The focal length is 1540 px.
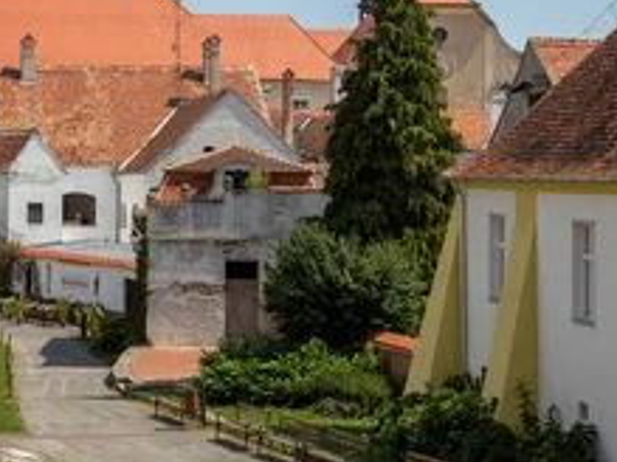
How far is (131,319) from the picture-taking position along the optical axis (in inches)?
1643

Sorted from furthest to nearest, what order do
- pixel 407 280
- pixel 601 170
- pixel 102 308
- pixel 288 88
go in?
pixel 288 88 > pixel 102 308 > pixel 407 280 > pixel 601 170

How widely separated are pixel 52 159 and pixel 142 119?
15.7ft

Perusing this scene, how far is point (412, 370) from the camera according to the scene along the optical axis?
96.7 feet

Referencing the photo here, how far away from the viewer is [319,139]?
2514 inches

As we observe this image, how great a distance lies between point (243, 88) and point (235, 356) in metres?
31.6

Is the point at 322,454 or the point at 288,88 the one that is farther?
the point at 288,88

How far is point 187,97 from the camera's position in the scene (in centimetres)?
6334

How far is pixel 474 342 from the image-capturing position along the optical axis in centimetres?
2801

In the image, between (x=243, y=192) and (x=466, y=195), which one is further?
(x=243, y=192)

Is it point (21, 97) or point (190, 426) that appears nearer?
point (190, 426)

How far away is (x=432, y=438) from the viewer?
2445cm

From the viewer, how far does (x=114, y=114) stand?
62824 millimetres

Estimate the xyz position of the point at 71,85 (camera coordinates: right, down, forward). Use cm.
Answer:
(-995, -610, 6429)

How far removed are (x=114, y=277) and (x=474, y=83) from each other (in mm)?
35599

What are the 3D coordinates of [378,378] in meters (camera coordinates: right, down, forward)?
(1.34, 2.89, 30.98)

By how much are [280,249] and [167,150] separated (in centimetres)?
2341

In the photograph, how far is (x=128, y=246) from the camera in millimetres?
56948

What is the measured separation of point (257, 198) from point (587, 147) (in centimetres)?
1649

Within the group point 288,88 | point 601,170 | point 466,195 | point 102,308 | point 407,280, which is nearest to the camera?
point 601,170

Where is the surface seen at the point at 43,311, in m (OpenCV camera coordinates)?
(-8.81, 2.71, 51.04)

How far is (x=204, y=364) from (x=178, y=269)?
20.4 feet

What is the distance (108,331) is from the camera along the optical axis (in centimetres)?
4227
